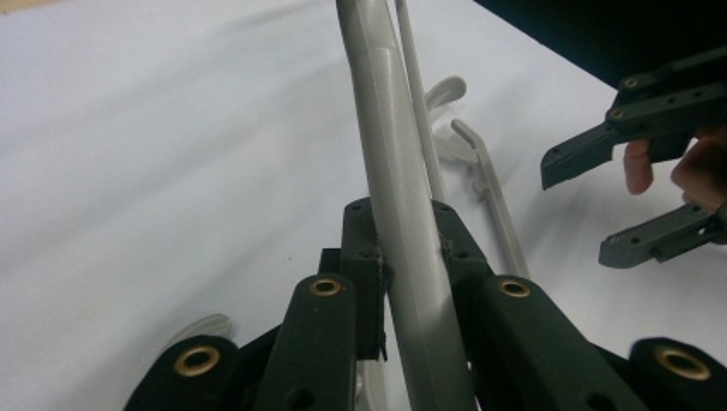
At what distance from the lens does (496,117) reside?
314 mm

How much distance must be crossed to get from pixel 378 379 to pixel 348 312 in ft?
0.38

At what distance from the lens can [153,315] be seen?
16.1cm

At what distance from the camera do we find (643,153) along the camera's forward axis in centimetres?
23.6

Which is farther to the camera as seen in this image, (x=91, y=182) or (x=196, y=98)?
(x=196, y=98)

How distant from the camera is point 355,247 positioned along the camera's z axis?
87mm

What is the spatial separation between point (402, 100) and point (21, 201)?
0.629 feet

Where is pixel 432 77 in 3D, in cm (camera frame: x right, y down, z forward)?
(6.2, -11.0, 32.1)

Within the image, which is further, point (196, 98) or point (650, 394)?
point (196, 98)

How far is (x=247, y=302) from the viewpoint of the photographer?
0.17m

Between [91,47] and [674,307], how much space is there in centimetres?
42.2

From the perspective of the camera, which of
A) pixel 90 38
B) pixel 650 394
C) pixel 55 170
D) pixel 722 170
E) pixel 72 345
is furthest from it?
pixel 90 38

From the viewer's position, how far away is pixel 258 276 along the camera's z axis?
0.18m

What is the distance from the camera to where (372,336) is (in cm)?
7.9

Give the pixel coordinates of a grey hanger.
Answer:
[390,172]

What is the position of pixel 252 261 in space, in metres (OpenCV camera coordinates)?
(-0.055, 0.028, 0.187)

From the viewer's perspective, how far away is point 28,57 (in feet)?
0.73

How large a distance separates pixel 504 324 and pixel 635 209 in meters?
0.30
